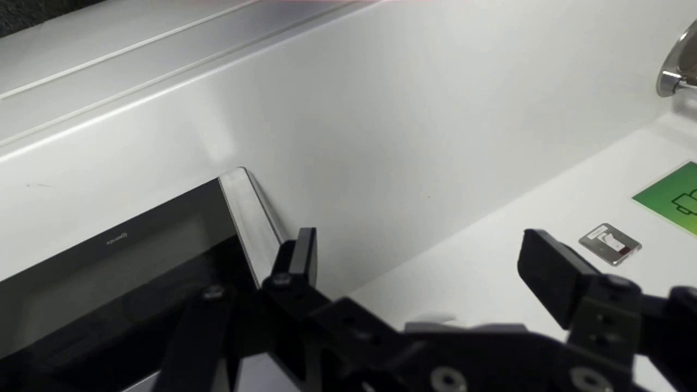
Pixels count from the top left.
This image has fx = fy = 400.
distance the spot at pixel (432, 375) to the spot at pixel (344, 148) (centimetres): 58
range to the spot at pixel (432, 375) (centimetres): 7
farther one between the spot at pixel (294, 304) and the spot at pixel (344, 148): spot at pixel (344, 148)
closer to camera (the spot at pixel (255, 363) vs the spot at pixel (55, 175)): spot at pixel (255, 363)
